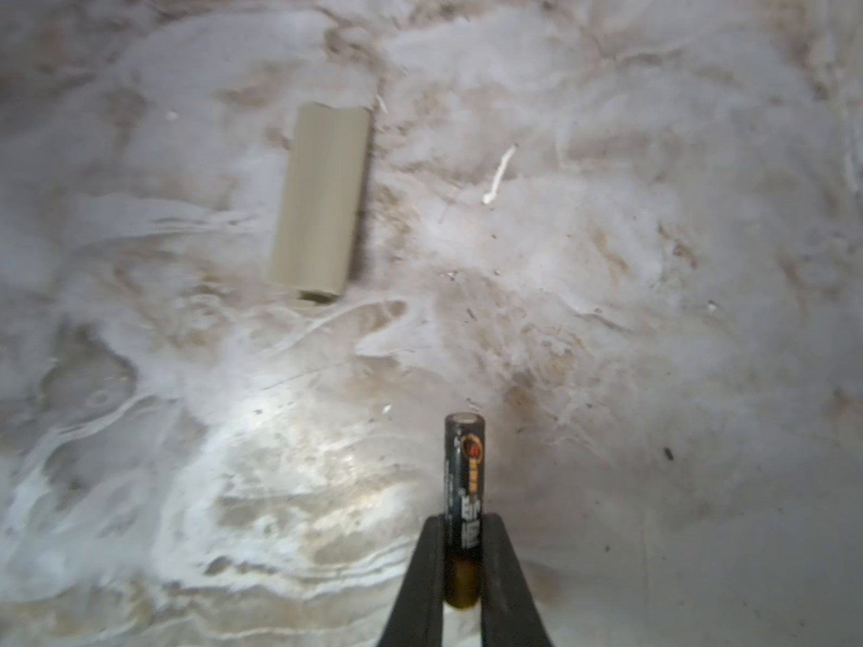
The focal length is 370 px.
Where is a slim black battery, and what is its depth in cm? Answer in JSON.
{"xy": [466, 425], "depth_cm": 8.7}
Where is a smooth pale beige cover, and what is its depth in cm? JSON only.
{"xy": [313, 244], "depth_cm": 11.0}
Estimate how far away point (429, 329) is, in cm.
11.6
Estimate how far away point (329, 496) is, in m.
0.118
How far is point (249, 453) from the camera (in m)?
0.121
